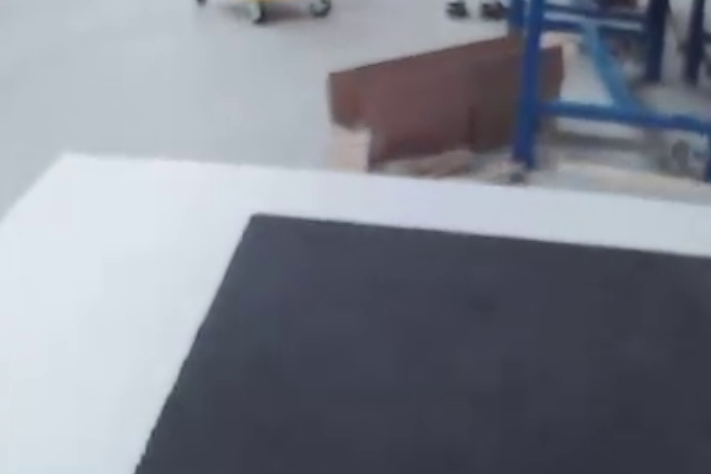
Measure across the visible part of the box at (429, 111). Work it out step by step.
Physical size: about 32.1 cm
Edge pixels: (421, 53), (436, 153)
Size in pixels = sqrt((436 - 421)^2 + (153 - 53)^2) = 101 px
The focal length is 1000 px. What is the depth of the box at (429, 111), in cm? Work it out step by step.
Distance = focal length * physical size / size in pixels = 1000 * 32.1 / 101 = 317.8 cm
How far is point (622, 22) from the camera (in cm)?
425.5
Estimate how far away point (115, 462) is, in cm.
63.4
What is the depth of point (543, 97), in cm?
320.2
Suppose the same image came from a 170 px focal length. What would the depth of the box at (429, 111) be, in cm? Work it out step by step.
Distance = focal length * physical size / size in pixels = 170 * 32.1 / 101 = 54.0 cm
